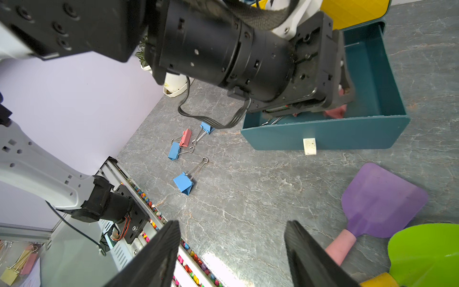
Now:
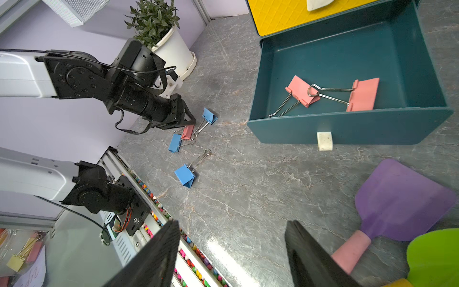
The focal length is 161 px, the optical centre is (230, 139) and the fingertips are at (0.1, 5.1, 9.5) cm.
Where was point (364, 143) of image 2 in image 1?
[345, 148]
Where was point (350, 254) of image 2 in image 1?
[337, 252]
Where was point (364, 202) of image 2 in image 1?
[350, 203]
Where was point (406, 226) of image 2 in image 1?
[387, 224]
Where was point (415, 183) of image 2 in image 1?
[394, 184]
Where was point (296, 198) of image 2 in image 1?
[288, 201]
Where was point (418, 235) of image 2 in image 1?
[397, 232]
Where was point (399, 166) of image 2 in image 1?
[379, 169]
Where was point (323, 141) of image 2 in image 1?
[308, 146]
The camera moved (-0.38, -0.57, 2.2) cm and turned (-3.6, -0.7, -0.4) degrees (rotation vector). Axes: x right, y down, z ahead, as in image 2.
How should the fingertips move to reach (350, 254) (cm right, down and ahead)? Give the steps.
In image 1: (337, 252)
Lens distortion: small
Without the rotation = (337, 252) rotated by (3.6, 0.7, 0.4) degrees = (335, 239)
Parallax in x = 335 − 350 = -15 px
Pixels from centre = 335 − 230 = 105 px
Depth = (focal length × move right − pixels from centre × move ahead) / parallax = (161 × (-0.38) − 105 × 2.2) / (-15) = (-61.18 − 231) / (-15) = -292.18 / (-15) = 19.5 cm
Right of the camera ≈ 14.5 cm
Down from the camera ≈ 13.0 cm
Offset = (right, down, depth) − fingertips = (14.5, 13.0, 19.5) − (0.1, 5.1, 9.5) = (14.4, 7.9, 10.0) cm
Is that point where the fingertips would close? no
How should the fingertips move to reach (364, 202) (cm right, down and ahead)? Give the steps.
In image 1: (350, 203)
Lens distortion: small
Without the rotation = (350, 203) rotated by (3.6, 0.7, 0.4) degrees = (350, 193)
Parallax in x = 350 − 364 = -14 px
Pixels from centre = 350 − 230 = 120 px
Depth = (focal length × move right − pixels from centre × move ahead) / parallax = (161 × (-0.38) − 120 × 2.2) / (-14) = (-61.18 − 264) / (-14) = -325.18 / (-14) = 23.2 cm
Right of the camera ≈ 19.3 cm
Down from the camera ≈ 8.5 cm
Offset = (right, down, depth) − fingertips = (19.3, 8.5, 23.2) − (0.1, 5.1, 9.5) = (19.2, 3.4, 13.7) cm
Is that point where the fingertips would close? no
